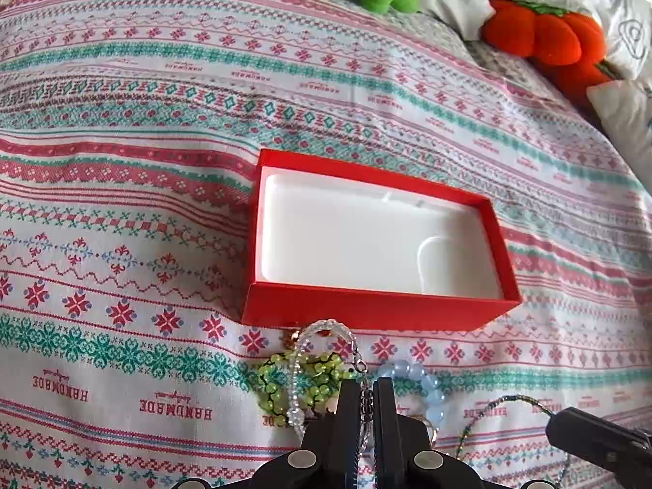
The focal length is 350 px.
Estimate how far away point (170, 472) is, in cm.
14.5
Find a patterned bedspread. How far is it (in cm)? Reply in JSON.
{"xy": [136, 93], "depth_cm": 21.2}
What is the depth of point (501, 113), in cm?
42.4
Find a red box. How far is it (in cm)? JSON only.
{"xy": [281, 305], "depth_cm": 18.7}
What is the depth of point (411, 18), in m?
0.540
